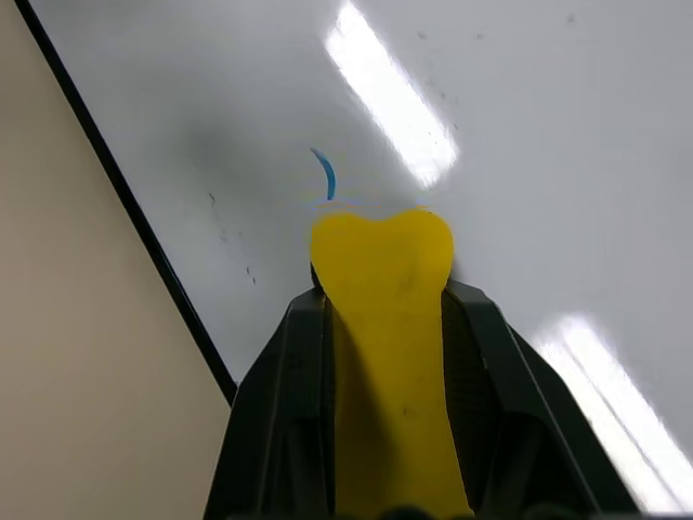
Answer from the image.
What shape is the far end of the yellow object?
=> It has two rounded lobes with a dip between them, like the end of a bone.
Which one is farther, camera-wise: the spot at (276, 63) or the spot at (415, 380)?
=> The spot at (276, 63).
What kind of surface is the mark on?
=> A glossy, whiteboard-like surface
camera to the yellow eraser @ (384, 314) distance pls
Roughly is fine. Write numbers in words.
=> Nine centimetres.
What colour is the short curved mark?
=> The short curved mark is blue.
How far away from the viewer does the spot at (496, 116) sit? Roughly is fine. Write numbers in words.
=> Eleven centimetres.
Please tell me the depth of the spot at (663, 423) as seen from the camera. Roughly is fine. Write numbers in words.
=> Ten centimetres.
